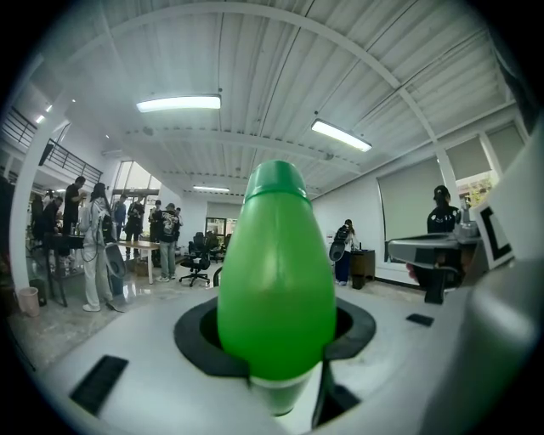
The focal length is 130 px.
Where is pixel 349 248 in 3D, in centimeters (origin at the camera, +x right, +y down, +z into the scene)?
(180.6, 73.3, 279.7)

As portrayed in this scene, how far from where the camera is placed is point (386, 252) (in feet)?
8.23

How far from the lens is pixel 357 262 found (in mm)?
2598

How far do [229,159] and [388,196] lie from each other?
4.09 m

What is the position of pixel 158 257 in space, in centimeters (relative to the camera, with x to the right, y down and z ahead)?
(-329.9, 113.7, 285.5)

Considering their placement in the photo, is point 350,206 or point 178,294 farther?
point 350,206

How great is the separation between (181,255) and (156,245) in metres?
2.82

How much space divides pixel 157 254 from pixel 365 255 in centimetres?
536.6

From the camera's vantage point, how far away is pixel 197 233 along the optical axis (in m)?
4.56

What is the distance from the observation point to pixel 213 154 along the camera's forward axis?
8.778ft

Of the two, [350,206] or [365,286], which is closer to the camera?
[365,286]

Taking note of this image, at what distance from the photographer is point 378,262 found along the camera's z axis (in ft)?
8.66

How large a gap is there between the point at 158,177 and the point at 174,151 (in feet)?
4.91

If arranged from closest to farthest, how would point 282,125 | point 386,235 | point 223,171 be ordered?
point 282,125, point 386,235, point 223,171

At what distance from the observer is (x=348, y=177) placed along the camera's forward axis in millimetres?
3426

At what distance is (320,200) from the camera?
499.5cm

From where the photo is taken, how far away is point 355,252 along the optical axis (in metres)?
2.69
